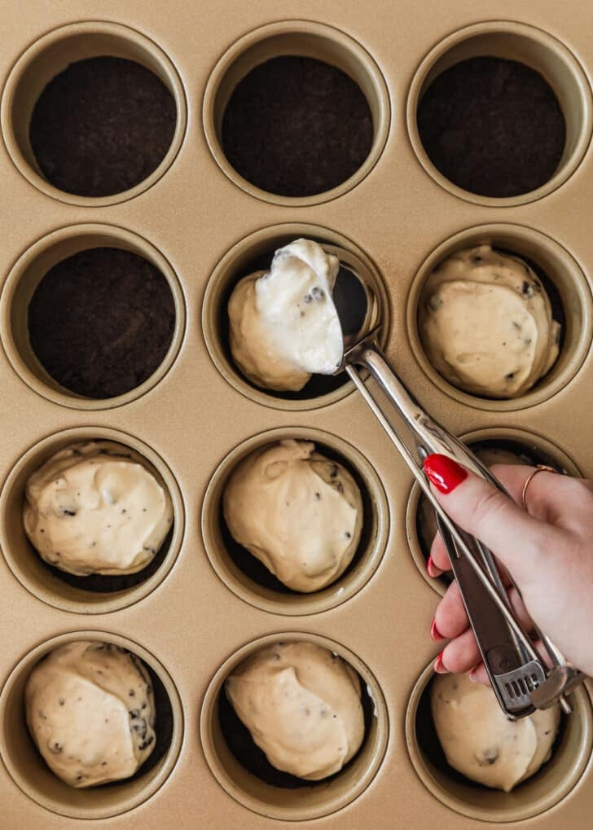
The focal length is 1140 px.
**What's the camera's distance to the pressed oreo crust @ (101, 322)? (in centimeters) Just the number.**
44.2

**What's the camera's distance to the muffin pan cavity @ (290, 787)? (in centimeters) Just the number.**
44.3

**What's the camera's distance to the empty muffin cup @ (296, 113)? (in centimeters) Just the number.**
44.5

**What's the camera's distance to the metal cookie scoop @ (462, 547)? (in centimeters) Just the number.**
39.6

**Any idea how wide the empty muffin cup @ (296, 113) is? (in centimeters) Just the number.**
7.2

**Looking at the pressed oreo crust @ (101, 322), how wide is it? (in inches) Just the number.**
2.2

